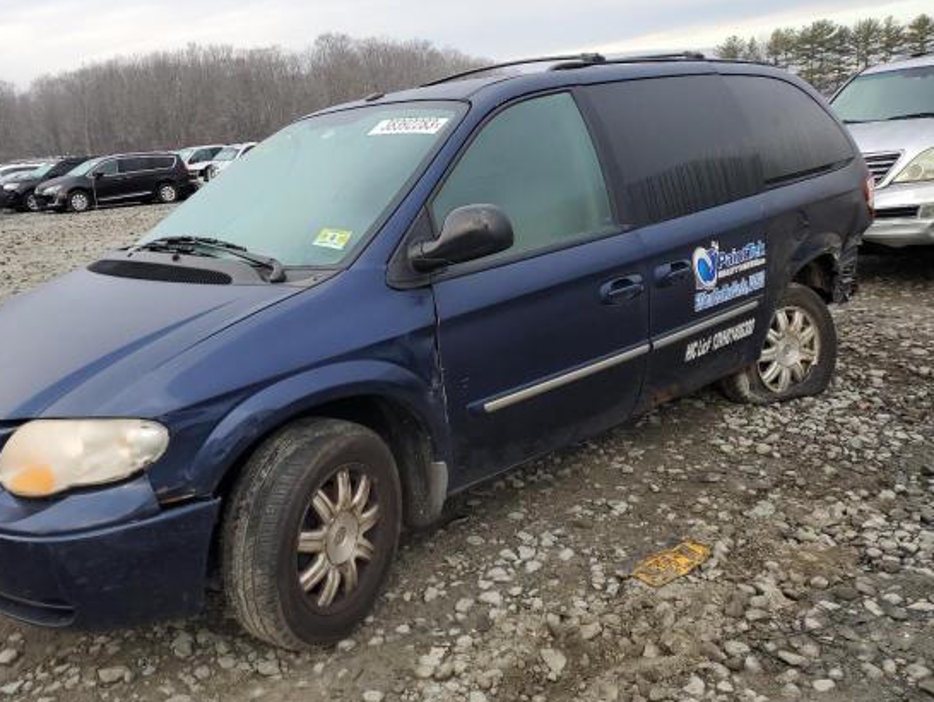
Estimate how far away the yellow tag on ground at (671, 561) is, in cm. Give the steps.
Opposite edges: (636, 579), (709, 547)
Physical size ≈ 30.0 cm
Apparent size = √((709 - 636)² + (579 - 547)²) = 80 px
Focal length ≈ 810 px
Depth = focal length · physical size / apparent size = 810 · 30.0 / 80 = 303.8 cm
